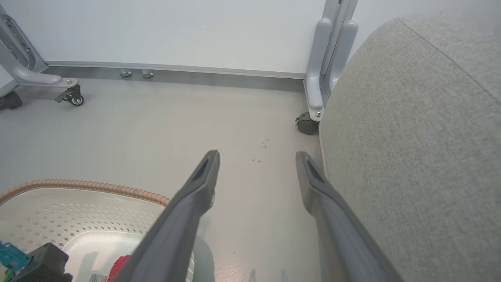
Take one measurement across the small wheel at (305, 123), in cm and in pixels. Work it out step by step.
Real size ≈ 6.2 cm
Opposite edges: (299, 116), (314, 133)
Size in the image = sqrt((314 - 299)^2 + (133 - 116)^2) = 23 px
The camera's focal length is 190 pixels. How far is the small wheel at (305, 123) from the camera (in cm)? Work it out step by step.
Depth = focal length * real size / size in the image = 190 * 6.2 / 23 = 51.2 cm
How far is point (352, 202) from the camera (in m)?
0.21
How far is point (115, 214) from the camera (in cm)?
30.7
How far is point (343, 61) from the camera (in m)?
0.54
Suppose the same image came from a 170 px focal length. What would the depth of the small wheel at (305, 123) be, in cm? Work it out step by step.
Depth = focal length * real size / size in the image = 170 * 6.2 / 23 = 45.8 cm
